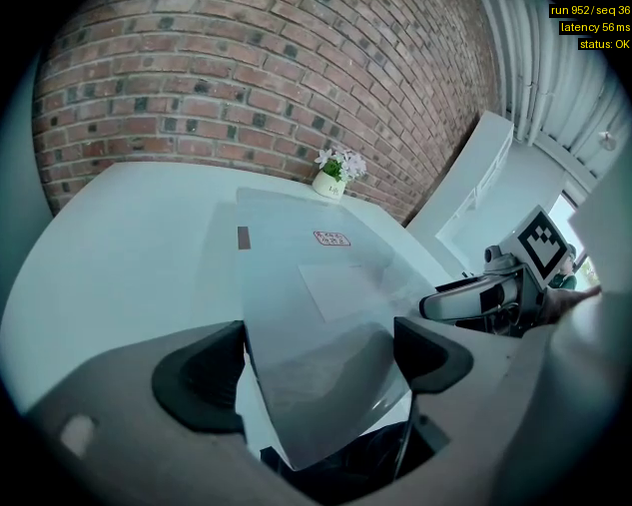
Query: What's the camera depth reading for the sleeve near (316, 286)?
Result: Somewhere near 9.9 cm.
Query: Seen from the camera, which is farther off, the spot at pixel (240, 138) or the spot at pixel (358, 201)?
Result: The spot at pixel (358, 201) is deeper.
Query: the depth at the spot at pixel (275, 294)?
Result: 8.5 cm or so.
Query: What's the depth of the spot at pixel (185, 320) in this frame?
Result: Looks like 12.3 cm.
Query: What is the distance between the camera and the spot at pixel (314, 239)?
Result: Approximately 13.1 cm.
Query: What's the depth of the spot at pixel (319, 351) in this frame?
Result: Around 6.8 cm.
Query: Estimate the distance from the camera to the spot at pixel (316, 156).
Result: About 51.0 cm from the camera.
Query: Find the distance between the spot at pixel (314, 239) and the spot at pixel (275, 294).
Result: ~6.3 cm
